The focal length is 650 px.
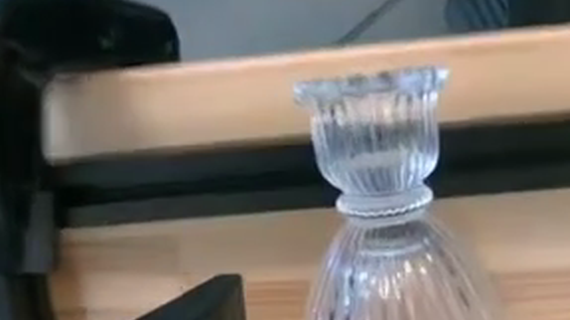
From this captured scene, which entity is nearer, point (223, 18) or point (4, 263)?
point (4, 263)

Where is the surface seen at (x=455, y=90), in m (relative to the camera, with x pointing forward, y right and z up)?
(0.186, 0.051, 0.021)

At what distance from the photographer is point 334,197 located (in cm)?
19.2

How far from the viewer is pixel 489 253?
19.0cm

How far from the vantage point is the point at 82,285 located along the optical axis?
0.733 ft

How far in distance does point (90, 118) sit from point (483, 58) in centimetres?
12.3

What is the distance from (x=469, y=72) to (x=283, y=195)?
6.6 cm

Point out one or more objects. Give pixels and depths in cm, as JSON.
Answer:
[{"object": "black frame rail", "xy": [533, 148], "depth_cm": 17.3}]

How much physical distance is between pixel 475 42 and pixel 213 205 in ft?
0.296

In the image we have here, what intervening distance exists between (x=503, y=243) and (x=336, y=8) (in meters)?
0.833

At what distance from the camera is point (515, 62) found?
181mm

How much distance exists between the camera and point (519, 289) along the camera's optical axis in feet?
0.622

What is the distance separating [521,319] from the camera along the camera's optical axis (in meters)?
0.191

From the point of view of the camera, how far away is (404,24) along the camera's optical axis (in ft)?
3.151

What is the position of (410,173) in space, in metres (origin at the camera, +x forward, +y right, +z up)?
(0.168, 0.033, -0.004)

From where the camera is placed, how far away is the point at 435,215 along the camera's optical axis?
0.622ft

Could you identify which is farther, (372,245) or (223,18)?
(223,18)

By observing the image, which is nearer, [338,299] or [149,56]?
[338,299]
